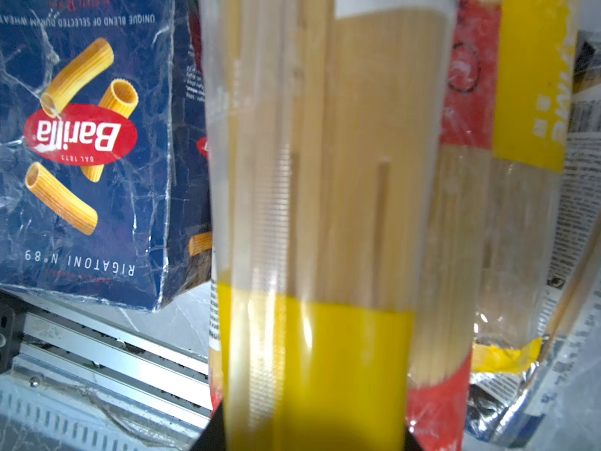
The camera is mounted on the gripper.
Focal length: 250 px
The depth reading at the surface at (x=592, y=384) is 20.8 cm.
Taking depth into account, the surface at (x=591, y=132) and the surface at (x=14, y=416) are 54.5 cm apart.
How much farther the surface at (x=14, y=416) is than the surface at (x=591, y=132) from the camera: 10.0 cm.
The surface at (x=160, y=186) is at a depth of 14.8 cm.
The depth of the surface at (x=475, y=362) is 15.1 cm.
